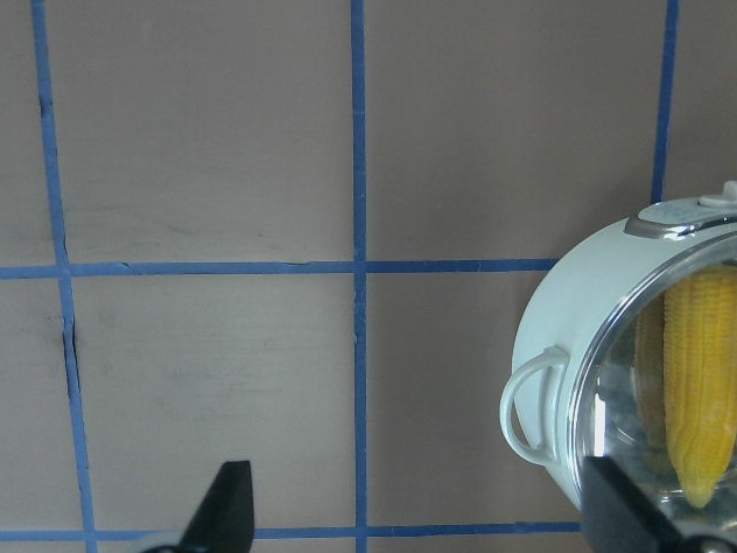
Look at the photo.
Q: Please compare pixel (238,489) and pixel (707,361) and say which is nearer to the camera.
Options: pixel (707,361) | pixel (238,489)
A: pixel (238,489)
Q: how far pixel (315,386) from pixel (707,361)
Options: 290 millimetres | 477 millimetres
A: 290 millimetres
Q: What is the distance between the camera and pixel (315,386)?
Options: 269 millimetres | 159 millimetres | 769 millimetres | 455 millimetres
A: 455 millimetres
